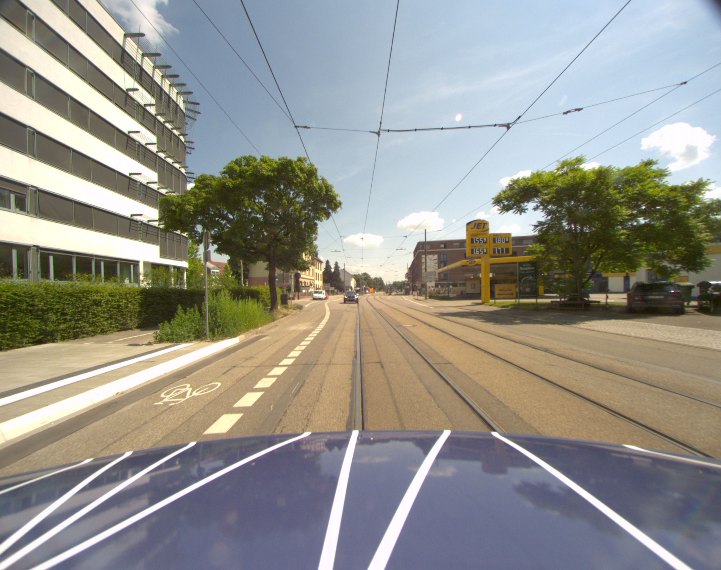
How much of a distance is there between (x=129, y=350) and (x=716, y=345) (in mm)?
16315

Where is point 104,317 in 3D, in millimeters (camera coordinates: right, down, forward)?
(-9166, 1164, 9482)

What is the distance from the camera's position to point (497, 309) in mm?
19388

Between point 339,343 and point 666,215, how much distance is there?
17.0 meters

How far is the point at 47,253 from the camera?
47.8 feet

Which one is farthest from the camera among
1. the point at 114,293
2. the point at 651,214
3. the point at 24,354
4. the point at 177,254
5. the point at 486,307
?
the point at 177,254

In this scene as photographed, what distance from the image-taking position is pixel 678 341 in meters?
8.02

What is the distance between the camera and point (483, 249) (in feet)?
85.6

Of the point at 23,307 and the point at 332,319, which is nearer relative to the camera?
the point at 23,307

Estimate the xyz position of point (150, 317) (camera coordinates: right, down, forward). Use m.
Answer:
(-9.10, 1.43, 11.52)

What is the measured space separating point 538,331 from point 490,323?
2.39 meters

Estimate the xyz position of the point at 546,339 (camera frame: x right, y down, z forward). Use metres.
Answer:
(5.75, 1.71, 8.43)

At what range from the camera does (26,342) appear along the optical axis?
7.30 metres

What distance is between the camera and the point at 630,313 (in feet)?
46.8

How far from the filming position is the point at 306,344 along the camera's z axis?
27.9 ft

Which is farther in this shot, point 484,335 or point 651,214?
point 651,214

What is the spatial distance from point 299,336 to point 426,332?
4.76 m

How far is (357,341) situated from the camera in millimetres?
8593

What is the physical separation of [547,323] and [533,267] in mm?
8776

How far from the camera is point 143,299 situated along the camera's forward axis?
36.2ft

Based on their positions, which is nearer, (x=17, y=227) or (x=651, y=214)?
(x=17, y=227)

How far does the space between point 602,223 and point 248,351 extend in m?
19.1

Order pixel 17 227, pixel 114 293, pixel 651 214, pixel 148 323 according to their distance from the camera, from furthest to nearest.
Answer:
pixel 651 214, pixel 17 227, pixel 148 323, pixel 114 293
